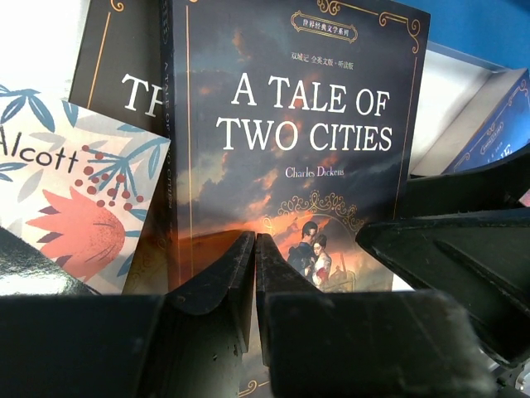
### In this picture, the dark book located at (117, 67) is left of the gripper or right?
Left.

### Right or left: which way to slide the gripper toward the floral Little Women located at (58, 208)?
Left.

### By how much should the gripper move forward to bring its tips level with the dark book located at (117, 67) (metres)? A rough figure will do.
Around 0.04 m.

